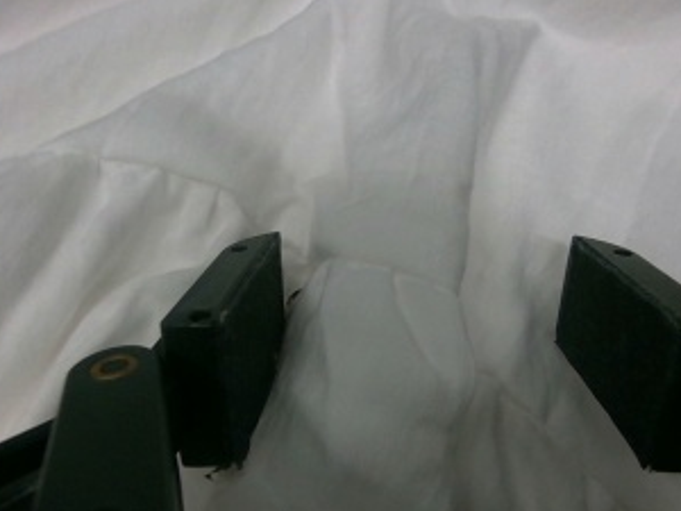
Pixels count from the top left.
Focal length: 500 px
What's the as-the-crow-flies distance from the spot at pixel [500, 337] to the spot at pixel [323, 257]? Measure in mm. Digits only. Answer: 41
How far does the spot at pixel [307, 407] sit from the spot at pixel [489, 434]? Measure in mm. Digits only. Answer: 34
Guess how far the spot at pixel [484, 262] is from the lens. Measure in mm. Digits only. Answer: 109
The spot at pixel [489, 434] — depth? Measure in mm. Digits only. Answer: 90
If I'm looking through this camera, how far away is the spot at pixel [323, 257]? Measure in mm. Digits only. Answer: 110
The spot at pixel [641, 455] and the spot at pixel [500, 337]: which is further from the camera? Answer: spot at pixel [500, 337]
